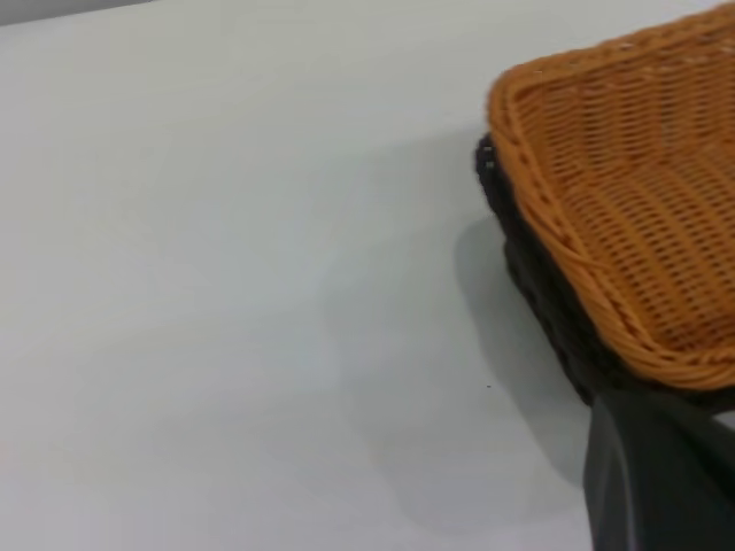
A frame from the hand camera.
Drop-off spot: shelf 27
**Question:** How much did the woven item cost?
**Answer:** Can't tell from the photo

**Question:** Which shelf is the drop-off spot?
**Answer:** Shelf 27

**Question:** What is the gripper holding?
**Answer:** Nothing that can be seen

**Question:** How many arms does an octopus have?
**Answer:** An octopus has eight arms.

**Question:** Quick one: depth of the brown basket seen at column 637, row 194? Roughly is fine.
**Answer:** The camera is 0.53 m from the brown basket seen at column 637, row 194.

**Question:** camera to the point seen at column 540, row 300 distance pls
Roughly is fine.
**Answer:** It's 0.44 m away.

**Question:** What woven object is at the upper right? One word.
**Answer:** Basket

